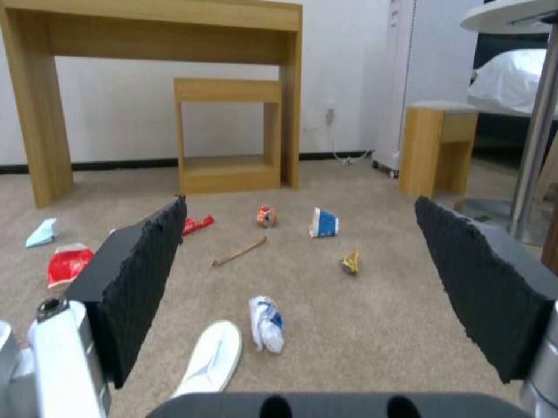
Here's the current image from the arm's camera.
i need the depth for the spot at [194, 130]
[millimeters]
2077 mm.
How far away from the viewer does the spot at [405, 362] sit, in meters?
0.661 m.
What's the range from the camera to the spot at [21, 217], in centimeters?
126.0 cm.
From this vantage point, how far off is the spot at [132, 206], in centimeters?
141.1 cm.
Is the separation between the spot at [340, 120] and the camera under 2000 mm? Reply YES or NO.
NO.
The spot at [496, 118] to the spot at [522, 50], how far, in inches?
17.1 in.
